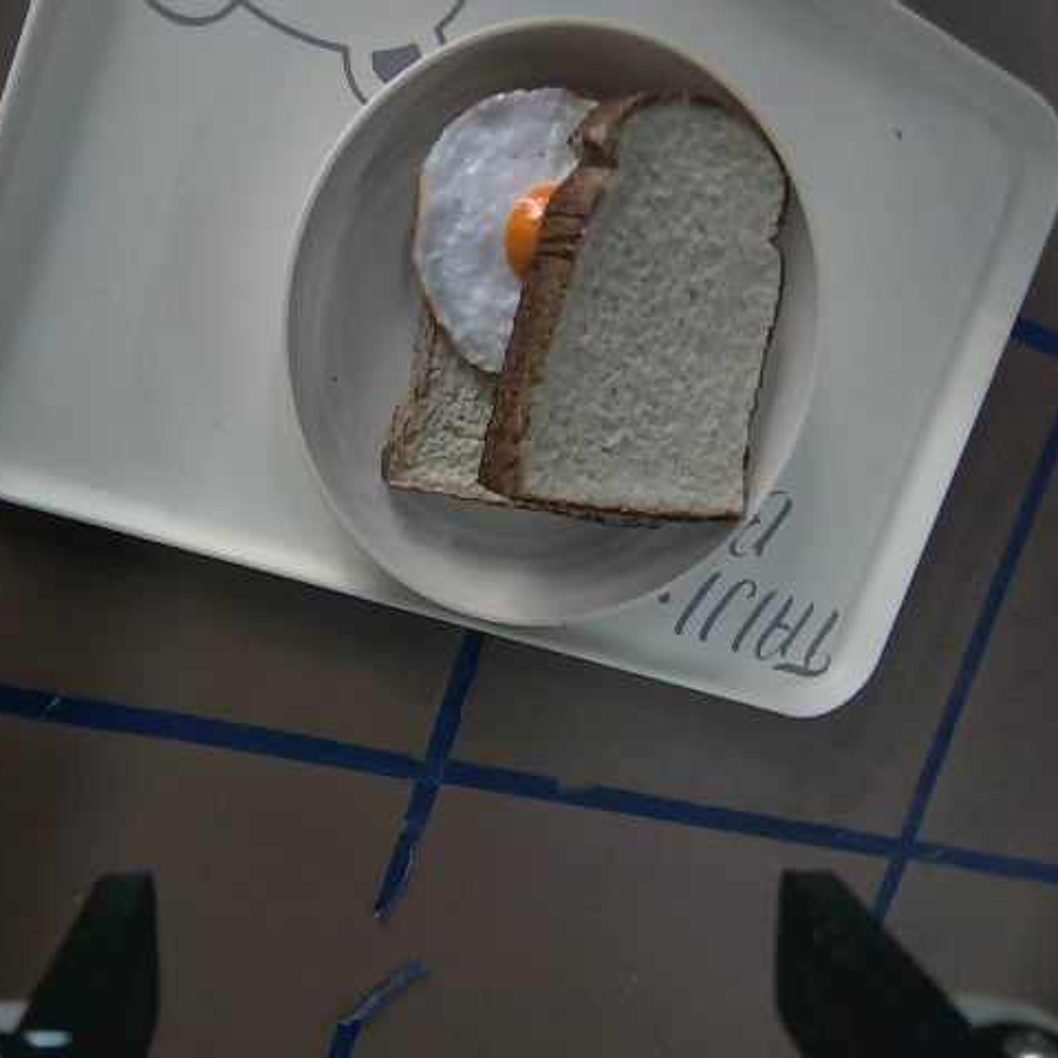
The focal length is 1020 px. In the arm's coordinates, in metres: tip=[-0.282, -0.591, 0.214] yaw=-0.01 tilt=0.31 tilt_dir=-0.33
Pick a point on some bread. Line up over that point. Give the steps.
Bread: pixel (644, 320)
Going straight down, the gripper lands at: (243, 588)
Offset right in the image ≈ 0.113 m
Offset up in the image ≈ 0.089 m
Image right, in the arm's axes = (cos(yaw), sin(yaw)) = (cos(-0.01), sin(-0.01)) = (1.000, -0.010)
Image up, in the arm's axes = (-sin(yaw), cos(yaw)) = (0.010, 1.000)
Move = offset right * image right + offset up * image up = 0.113 * (1.000, -0.010) + 0.089 * (0.010, 1.000) = (0.114, 0.088) m
Target = tip + move = (-0.282, -0.591) + (0.114, 0.088) = (-0.168, -0.503) m
Distance to move = sqrt(0.114^2 + 0.088^2) = 0.144 m
Lined up to begin with (within 0.02 m)? 0.144 >= 0.02, so no
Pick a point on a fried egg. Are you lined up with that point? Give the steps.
Fried egg: pixel (492, 170)
Going straight down, the gripper lands at: (243, 588)
Offset right in the image ≈ 0.077 m
Offset up in the image ≈ 0.135 m
Image right, in the arm's axes = (cos(yaw), sin(yaw)) = (cos(-0.01), sin(-0.01)) = (1.000, -0.010)
Image up, in the arm's axes = (-sin(yaw), cos(yaw)) = (0.010, 1.000)
Move = offset right * image right + offset up * image up = 0.077 * (1.000, -0.010) + 0.135 * (0.010, 1.000) = (0.078, 0.134) m
Target = tip + move = (-0.282, -0.591) + (0.078, 0.134) = (-0.204, -0.457) m
Distance to move = sqrt(0.078^2 + 0.134^2) = 0.155 m
Lined up (within 0.02 m)? 0.155 >= 0.02, so no
